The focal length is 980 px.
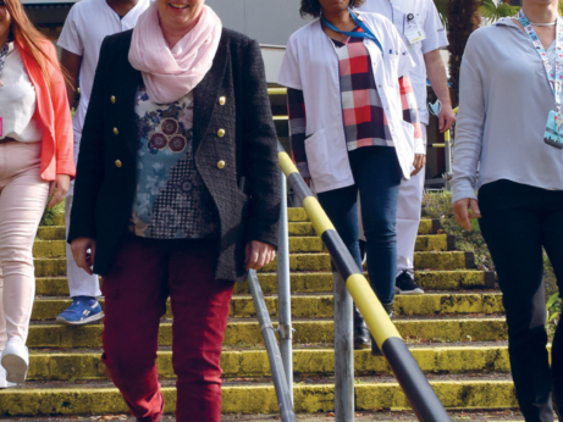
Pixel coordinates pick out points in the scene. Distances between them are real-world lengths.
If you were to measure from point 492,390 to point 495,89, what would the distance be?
5.46 ft

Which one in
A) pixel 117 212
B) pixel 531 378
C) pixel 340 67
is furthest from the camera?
pixel 340 67

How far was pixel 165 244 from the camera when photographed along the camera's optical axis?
124 inches

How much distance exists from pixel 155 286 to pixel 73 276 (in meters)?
2.29

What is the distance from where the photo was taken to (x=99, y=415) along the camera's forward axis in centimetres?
453

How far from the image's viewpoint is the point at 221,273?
308cm

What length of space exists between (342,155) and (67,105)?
4.30 ft

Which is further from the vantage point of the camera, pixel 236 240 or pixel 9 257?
pixel 9 257

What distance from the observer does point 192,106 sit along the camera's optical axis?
10.5 ft

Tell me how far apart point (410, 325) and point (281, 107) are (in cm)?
1230

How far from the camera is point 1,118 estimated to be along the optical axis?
167 inches

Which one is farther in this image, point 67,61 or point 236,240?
point 67,61

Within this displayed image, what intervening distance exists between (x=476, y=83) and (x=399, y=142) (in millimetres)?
802

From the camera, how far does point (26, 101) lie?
14.2 feet

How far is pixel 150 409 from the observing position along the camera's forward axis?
3350 mm

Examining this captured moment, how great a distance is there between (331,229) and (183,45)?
31.4 inches

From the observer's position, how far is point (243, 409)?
15.1 ft

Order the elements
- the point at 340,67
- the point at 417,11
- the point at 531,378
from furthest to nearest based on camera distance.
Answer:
the point at 417,11
the point at 340,67
the point at 531,378

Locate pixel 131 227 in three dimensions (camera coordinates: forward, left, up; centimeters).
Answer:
(312, 48, -5)

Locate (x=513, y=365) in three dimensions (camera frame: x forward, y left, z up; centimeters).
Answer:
(391, -86, -58)

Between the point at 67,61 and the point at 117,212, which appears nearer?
the point at 117,212

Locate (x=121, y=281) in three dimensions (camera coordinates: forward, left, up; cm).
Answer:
(316, 52, -23)

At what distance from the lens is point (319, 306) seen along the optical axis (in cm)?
592
